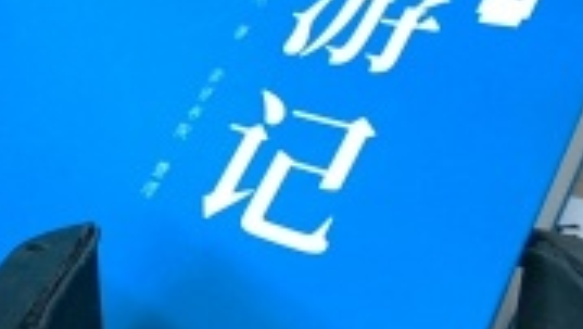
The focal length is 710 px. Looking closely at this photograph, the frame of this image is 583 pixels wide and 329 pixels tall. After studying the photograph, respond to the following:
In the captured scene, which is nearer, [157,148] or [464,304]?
[464,304]

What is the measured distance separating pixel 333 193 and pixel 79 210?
0.125 ft

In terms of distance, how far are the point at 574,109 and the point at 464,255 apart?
0.022 meters

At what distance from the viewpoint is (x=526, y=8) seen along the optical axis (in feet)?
0.317

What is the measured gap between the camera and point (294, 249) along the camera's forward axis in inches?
3.56

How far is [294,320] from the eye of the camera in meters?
0.086

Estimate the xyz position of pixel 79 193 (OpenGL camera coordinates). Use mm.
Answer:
(-32, -4, -104)

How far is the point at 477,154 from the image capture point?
9.0 cm

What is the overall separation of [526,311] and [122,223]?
0.055 m

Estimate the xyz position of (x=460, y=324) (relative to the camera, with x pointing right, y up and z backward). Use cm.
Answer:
(1.9, -1.8, -8.1)

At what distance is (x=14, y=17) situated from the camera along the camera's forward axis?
0.453 ft

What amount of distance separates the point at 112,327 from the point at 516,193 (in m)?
0.054

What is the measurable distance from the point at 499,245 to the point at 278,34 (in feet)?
0.148

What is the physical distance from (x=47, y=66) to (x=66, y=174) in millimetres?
24

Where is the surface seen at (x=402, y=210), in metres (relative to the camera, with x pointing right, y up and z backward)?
(0.014, -0.006, -0.089)

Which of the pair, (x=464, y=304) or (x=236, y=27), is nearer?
(x=464, y=304)

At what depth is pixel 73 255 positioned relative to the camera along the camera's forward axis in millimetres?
79

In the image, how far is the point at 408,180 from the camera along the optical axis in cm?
9.1

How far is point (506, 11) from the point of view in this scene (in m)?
0.097

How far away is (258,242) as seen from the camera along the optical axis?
3.62 inches
